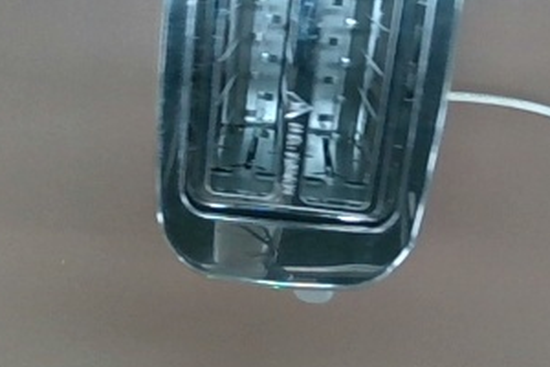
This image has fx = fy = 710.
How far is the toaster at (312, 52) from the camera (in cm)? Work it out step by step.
True size ~ 15.3 cm
Opposite edges: (162, 31), (450, 72)
Size in pixels = sqrt((450 - 162)**2 + (72 - 31)**2) = 291 px
Depth = focal length * true size / size in pixels = 710 * 15.3 / 291 = 37.3 cm
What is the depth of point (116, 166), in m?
0.573
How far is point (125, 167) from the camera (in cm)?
57.4
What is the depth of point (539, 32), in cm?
54.8
